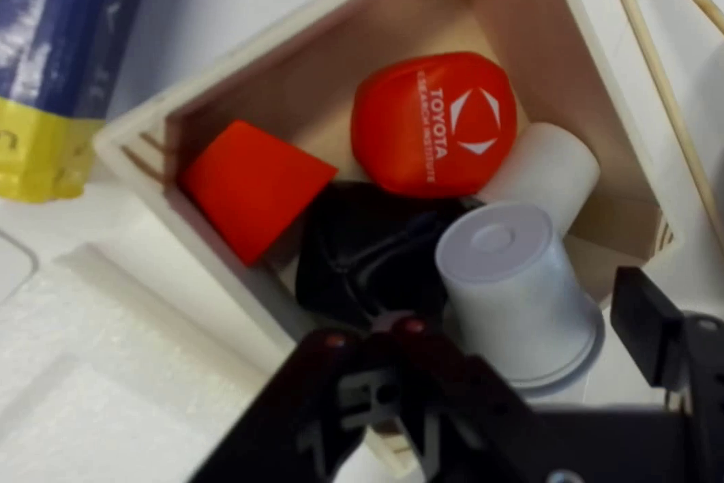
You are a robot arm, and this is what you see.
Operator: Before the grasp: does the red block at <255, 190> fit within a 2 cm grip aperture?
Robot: no
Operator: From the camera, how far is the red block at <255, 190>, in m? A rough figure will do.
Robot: 0.15 m
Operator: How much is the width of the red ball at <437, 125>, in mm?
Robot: 58 mm
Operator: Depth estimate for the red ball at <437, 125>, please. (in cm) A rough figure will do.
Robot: 16 cm
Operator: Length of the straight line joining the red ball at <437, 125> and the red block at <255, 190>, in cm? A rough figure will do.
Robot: 6 cm
